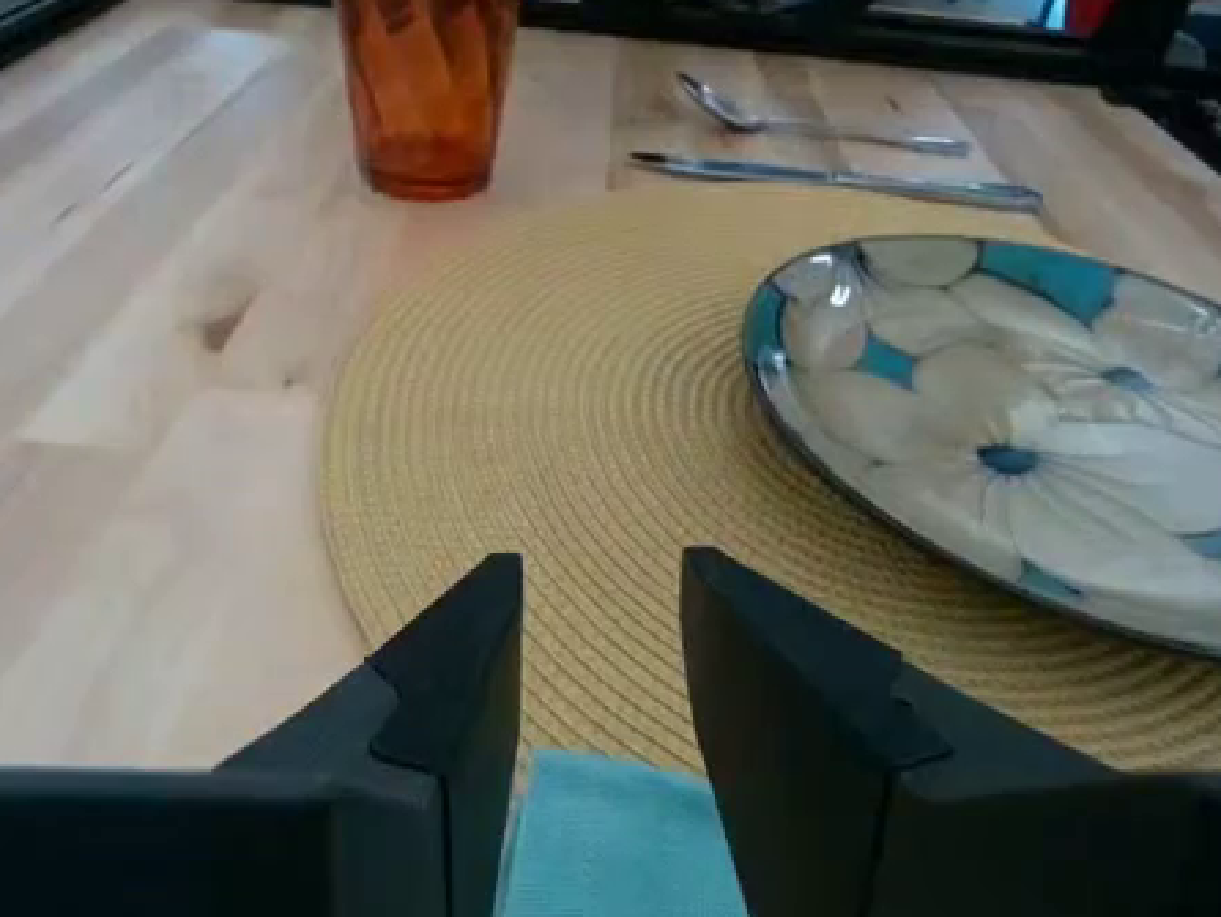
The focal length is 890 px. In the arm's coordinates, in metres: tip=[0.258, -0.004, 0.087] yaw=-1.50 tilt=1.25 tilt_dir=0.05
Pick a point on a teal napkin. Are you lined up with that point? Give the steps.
Teal napkin: at (617, 860)
Going straight down, the gripper lands: below the image
Offset right in the image ≈ 0.014 m
Offset up in the image ≈ 0.010 m
Image right, in the arm's axes = (cos(yaw), sin(yaw)) = (cos(-1.50), sin(-1.50)) = (0.071, -0.997)
Image up, in the arm's axes = (-sin(yaw), cos(yaw)) = (0.997, 0.071)
Move = offset right · image right + offset up · image up = 0.014 · (0.071, -0.997) + 0.010 · (0.997, 0.071) = (0.011, -0.013) m
Target = tip + move = (0.258, -0.004) + (0.011, -0.013) = (0.269, -0.017) m
Distance to move = √(0.011² + (-0.013)²) = 0.017 m
Lined up (within 0.02 m)? 0.017 < 0.02, so yes
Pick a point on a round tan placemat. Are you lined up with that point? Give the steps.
Round tan placemat: at (551, 433)
Going straight down, the gripper lands: below the image
Offset right in the image ≈ 0.005 m
Offset up in the image ≈ 0.152 m
Image right, in the arm's axes = (cos(yaw), sin(yaw)) = (cos(-1.50), sin(-1.50)) = (0.071, -0.997)
Image up, in the arm's axes = (-sin(yaw), cos(yaw)) = (0.997, 0.071)
Move = offset right · image right + offset up · image up = 0.005 · (0.071, -0.997) + 0.152 · (0.997, 0.071) = (0.152, 0.006) m
Target = tip + move = (0.258, -0.004) + (0.152, 0.006) = (0.410, 0.002) m
Distance to move = √(0.152² + 0.006²) = 0.152 m
Lined up (within 0.02 m)? 0.152 ≥ 0.02, so no
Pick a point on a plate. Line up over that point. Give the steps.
Plate: at (1085, 431)
Going straight down, the gripper lands: below the image
Offset right in the image ≈ 0.181 m
Offset up in the image ≈ 0.157 m
Image right, in the arm's axes = (cos(yaw), sin(yaw)) = (cos(-1.50), sin(-1.50)) = (0.071, -0.997)
Image up, in the arm's axes = (-sin(yaw), cos(yaw)) = (0.997, 0.071)
Move = offset right · image right + offset up · image up = 0.181 · (0.071, -0.997) + 0.157 · (0.997, 0.071) = (0.169, -0.169) m
Target = tip + move = (0.258, -0.004) + (0.169, -0.169) = (0.427, -0.173) m
Distance to move = √(0.169² + (-0.169)²) = 0.239 m
Already lined up (within 0.02 m)? 0.239 ≥ 0.02, so no
